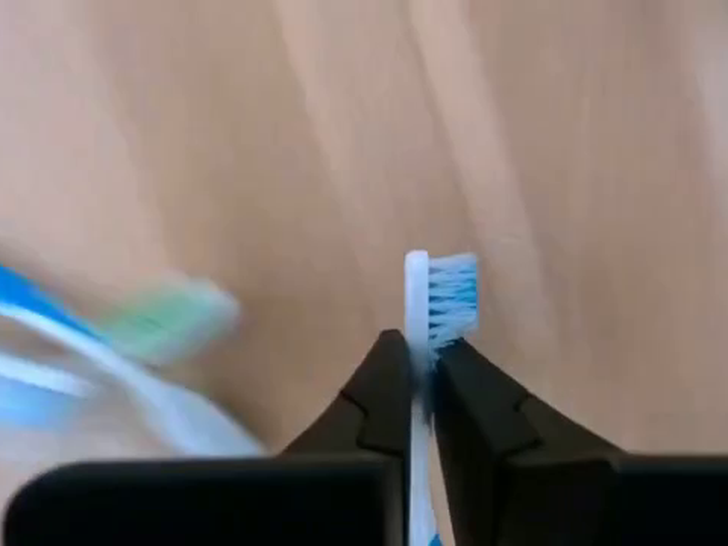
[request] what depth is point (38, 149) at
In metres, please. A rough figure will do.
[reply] 0.15
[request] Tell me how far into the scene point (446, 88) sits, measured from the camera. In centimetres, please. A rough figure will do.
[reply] 14
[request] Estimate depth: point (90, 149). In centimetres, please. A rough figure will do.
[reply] 15
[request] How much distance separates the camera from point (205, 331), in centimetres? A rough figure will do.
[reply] 15
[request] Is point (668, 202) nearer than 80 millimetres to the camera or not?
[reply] Nope
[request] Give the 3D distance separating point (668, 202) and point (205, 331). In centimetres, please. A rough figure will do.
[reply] 14
